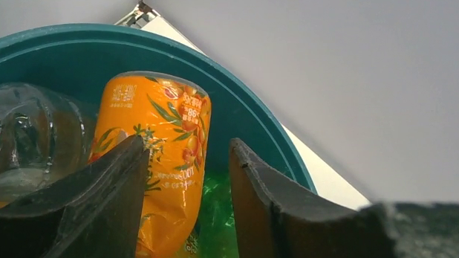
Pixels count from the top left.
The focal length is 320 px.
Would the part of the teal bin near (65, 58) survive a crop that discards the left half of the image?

no

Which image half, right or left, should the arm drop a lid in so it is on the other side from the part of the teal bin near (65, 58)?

right

